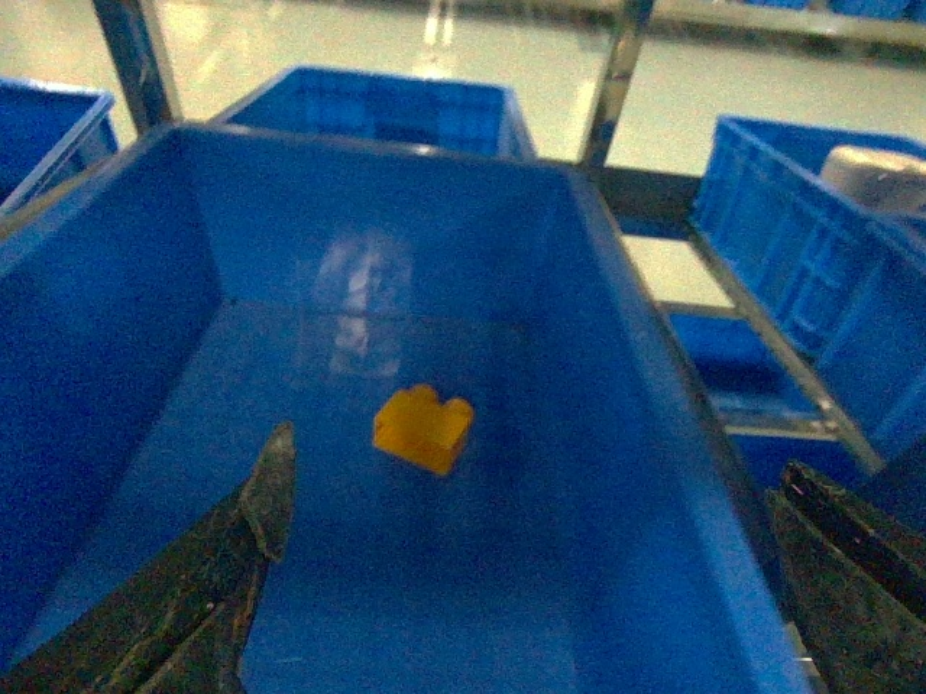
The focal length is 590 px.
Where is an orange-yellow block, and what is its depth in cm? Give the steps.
Location: (420, 430)
Edge pixels: (382, 407), (465, 443)
Size in the image = sqrt((465 - 382)^2 + (443 - 407)^2) = 90 px
Real size: about 6.7 cm
Distance = focal length * real size / size in the image = 590 * 6.7 / 90 = 43.9 cm
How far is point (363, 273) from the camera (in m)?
0.560
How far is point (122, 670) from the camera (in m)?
0.062
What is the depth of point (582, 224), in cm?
42.7
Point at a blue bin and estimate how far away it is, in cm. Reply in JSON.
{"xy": [233, 282], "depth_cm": 56.3}
